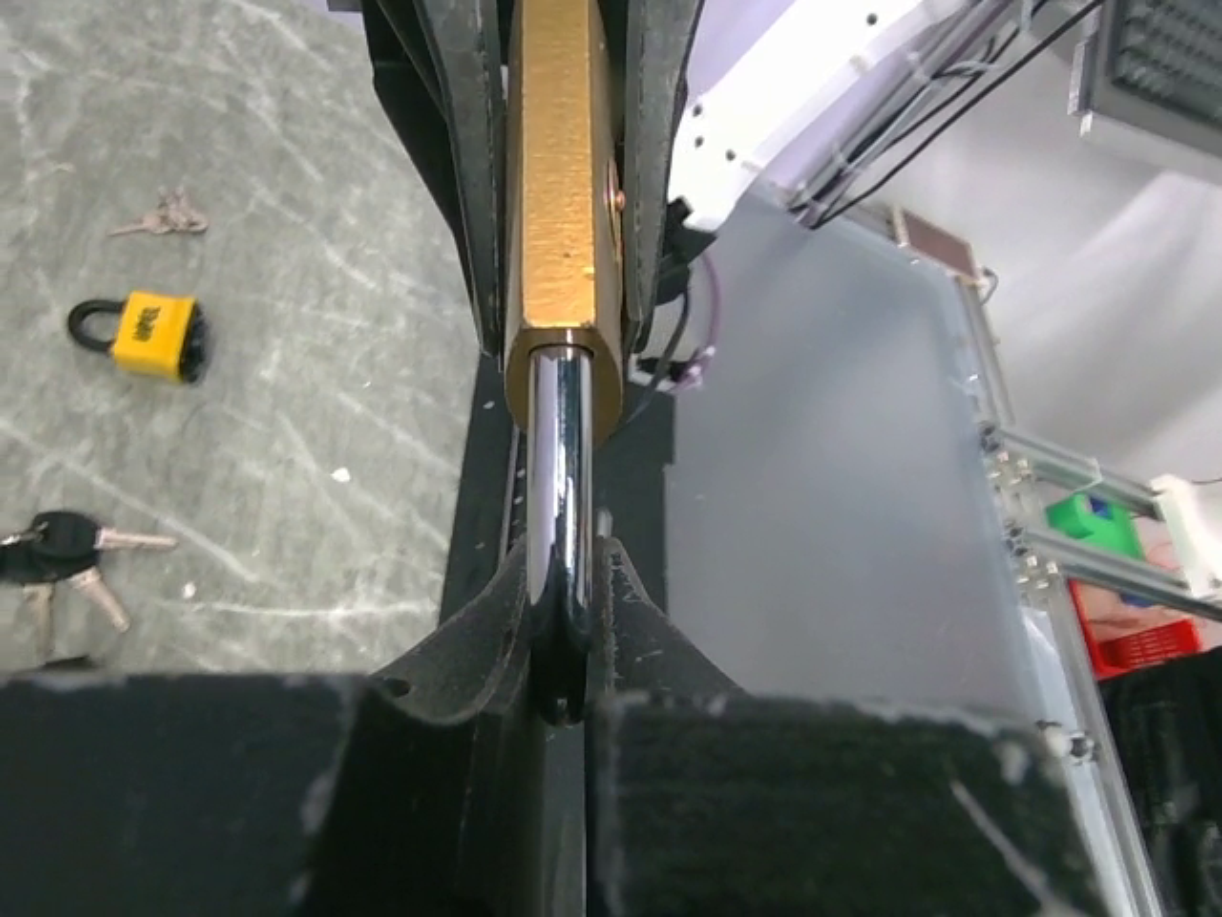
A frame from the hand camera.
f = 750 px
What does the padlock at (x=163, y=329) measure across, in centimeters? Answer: 4.6
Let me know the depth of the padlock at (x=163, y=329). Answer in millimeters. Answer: 419
